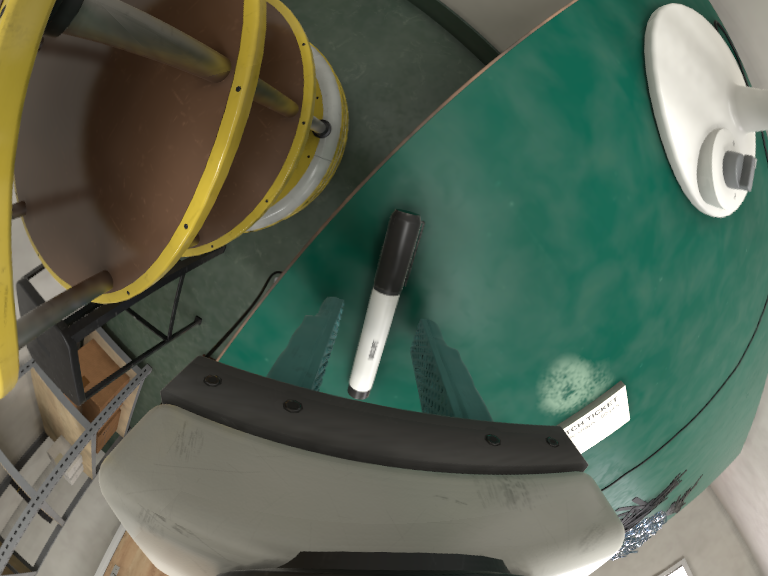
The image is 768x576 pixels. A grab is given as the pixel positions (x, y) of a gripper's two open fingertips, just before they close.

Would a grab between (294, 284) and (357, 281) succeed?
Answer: No

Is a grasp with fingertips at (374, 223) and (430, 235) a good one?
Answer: No

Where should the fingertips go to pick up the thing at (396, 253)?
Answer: [[350, 304], [408, 318]]

